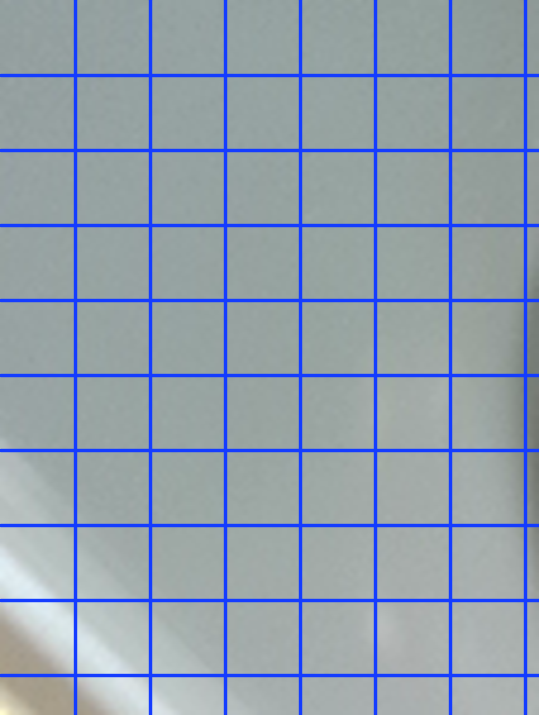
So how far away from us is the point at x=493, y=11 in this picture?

221 millimeters.

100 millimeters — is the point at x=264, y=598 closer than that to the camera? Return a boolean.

False

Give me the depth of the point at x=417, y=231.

211 millimeters.

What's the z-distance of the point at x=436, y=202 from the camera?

213 millimeters.

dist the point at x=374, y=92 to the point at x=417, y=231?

21 millimeters.

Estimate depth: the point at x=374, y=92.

209 millimeters.

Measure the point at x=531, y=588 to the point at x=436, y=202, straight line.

58 millimeters.

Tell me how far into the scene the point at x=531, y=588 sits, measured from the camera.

214 millimeters.

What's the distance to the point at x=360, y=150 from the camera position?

207 millimeters.

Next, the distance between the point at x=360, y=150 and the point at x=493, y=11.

35 millimeters.

